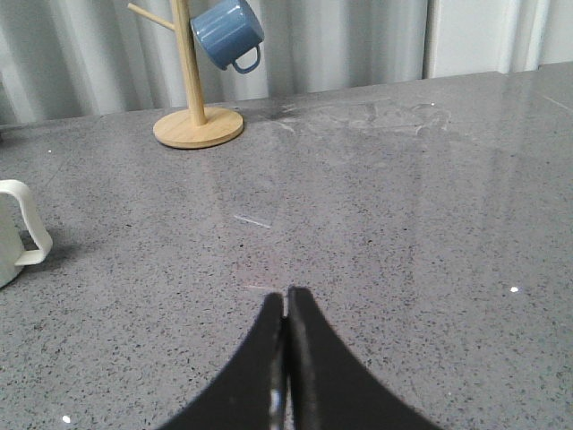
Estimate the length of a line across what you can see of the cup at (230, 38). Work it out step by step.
True size ≈ 7.9 cm
Edges: (207, 53), (259, 22)
Size in the image = √((259 − 207)² + (53 − 22)²) = 61 px
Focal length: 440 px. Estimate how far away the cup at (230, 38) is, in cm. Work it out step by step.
Depth = focal length × true size ÷ size in the image = 440 × 7.9 ÷ 61 = 57.0 cm
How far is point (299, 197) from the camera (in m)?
0.46
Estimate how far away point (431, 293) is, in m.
0.33
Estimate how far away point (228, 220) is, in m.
0.43
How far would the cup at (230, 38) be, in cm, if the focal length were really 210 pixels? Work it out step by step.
Depth = focal length × true size ÷ size in the image = 210 × 7.9 ÷ 61 = 27.2 cm
